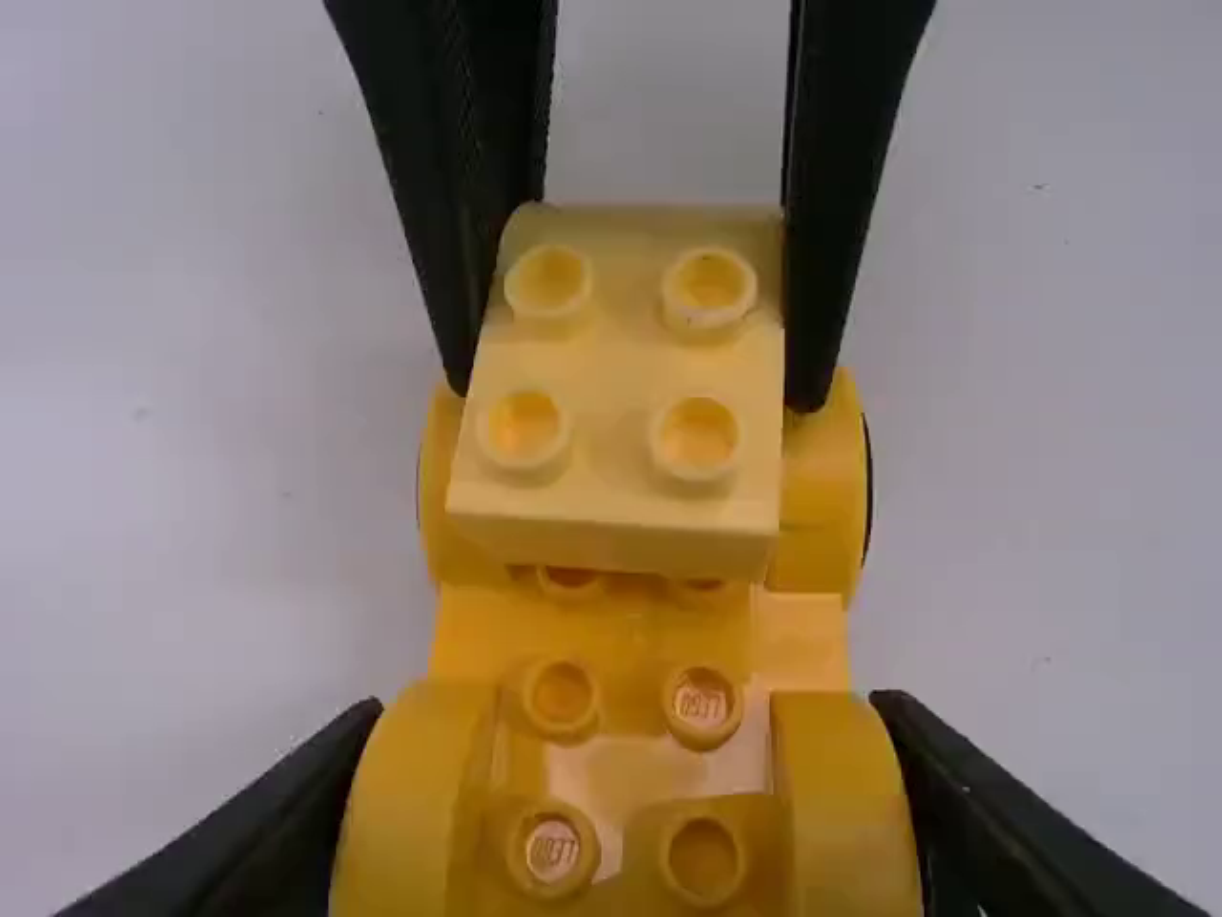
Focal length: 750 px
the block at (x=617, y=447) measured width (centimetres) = 3.3
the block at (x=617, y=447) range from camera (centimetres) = 7.6
